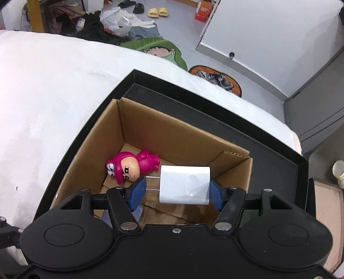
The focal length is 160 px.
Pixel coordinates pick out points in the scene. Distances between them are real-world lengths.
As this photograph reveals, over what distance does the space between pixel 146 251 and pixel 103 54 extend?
372mm

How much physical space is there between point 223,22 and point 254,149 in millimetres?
1074

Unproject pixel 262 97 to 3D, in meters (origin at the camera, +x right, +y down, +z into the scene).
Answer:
(0.693, -0.365, 1.130)

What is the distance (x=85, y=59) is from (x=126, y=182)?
284 millimetres

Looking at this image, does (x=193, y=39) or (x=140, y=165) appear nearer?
(x=140, y=165)

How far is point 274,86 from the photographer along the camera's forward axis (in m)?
1.131

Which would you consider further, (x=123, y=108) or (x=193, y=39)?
(x=193, y=39)

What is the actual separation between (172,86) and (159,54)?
35.38 inches

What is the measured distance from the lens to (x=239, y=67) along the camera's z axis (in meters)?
1.119

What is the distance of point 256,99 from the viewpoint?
3.603ft

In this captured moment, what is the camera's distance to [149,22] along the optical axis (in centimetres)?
110.5

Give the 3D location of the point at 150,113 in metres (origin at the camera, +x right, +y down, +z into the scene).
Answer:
(-0.025, -0.029, 0.152)

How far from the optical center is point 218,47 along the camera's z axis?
107.0 cm

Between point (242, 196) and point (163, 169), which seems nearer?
point (242, 196)

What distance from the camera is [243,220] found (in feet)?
0.737

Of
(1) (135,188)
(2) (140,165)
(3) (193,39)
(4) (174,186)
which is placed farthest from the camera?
(3) (193,39)

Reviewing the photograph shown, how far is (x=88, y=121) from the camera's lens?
0.198 m

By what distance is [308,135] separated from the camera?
2.651ft

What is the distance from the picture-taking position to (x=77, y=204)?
0.073 meters

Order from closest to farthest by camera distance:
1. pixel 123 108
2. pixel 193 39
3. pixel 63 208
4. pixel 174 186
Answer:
pixel 63 208, pixel 174 186, pixel 123 108, pixel 193 39

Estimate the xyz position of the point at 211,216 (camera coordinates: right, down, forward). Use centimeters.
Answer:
(4.1, 9.0, 17.8)

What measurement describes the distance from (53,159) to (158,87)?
21.7 cm

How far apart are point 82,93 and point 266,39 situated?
1.201 m
